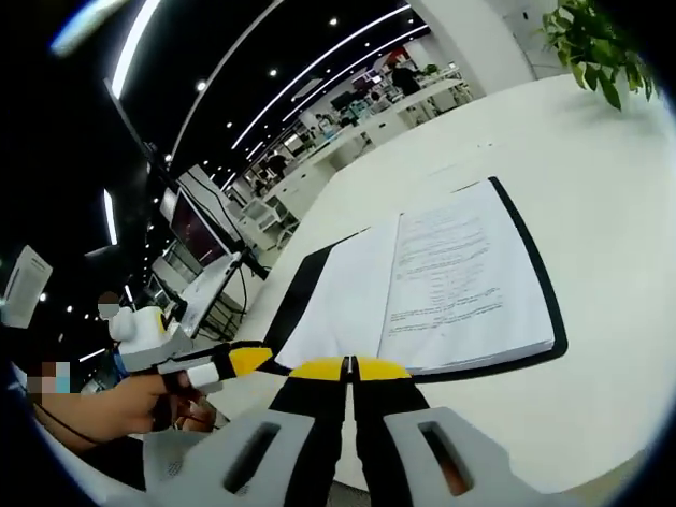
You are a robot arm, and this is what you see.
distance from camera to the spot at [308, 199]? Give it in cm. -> 280.7 centimetres
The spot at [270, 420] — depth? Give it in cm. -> 5.2 centimetres
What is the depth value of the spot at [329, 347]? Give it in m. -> 0.296 metres
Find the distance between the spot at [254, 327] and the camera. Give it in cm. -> 51.6 centimetres
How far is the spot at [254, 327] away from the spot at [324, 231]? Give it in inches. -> 12.9 inches
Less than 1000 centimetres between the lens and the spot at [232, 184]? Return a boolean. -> true
